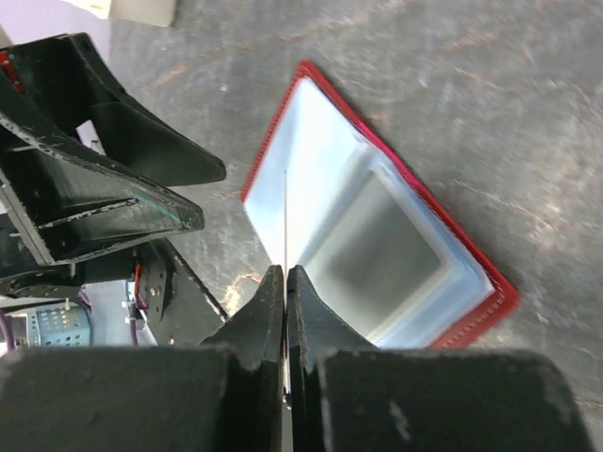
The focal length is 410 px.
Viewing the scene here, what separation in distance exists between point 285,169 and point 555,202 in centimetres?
13.3

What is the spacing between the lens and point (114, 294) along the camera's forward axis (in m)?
0.592

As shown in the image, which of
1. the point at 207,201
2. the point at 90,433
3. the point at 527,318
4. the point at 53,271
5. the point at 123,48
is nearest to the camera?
the point at 90,433

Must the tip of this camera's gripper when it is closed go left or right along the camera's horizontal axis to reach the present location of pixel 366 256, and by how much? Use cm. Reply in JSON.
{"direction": "right", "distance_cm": 3.4}

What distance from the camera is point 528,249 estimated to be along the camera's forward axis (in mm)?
138

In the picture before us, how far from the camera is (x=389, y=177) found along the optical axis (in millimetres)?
171

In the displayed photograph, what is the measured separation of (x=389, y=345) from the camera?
0.173 metres

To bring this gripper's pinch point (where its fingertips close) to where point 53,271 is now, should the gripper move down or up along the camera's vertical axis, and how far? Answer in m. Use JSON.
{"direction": "down", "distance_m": 0.026}

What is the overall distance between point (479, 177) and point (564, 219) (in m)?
0.032

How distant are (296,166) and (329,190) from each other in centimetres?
2.8

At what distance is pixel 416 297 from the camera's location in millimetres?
162

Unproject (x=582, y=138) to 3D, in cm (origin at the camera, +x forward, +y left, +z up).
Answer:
(12.4, -8.5, 2.6)

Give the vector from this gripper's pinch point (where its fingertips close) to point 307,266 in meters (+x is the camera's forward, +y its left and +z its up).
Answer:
(0.067, -0.009, -0.004)

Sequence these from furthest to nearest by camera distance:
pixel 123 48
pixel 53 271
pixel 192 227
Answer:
pixel 123 48 → pixel 53 271 → pixel 192 227

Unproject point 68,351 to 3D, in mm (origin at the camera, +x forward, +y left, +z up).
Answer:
(34, 20, -11)

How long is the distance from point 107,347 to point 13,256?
41.0 centimetres

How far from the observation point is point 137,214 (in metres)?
0.206

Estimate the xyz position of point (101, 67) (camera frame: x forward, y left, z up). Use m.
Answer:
(0.241, 0.121, 0.096)

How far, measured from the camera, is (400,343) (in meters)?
0.169

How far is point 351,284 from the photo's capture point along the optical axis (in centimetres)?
19.0

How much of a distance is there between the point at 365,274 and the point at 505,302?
0.194 feet

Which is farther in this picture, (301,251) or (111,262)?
(111,262)

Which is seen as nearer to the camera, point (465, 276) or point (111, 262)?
point (465, 276)

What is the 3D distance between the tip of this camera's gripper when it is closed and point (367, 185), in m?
0.058

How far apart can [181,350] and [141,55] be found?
491 mm

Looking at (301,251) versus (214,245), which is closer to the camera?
(301,251)

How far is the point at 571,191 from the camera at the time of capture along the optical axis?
127mm
